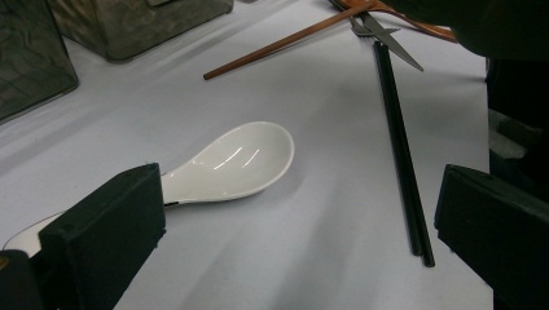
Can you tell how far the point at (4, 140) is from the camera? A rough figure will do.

About 15 centimeters from the camera.

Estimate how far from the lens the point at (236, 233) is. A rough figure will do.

Roughly 14 centimeters from the viewpoint.

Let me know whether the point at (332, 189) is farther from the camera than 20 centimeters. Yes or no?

no

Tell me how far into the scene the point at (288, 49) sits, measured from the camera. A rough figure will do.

It's roughly 27 centimeters from the lens.

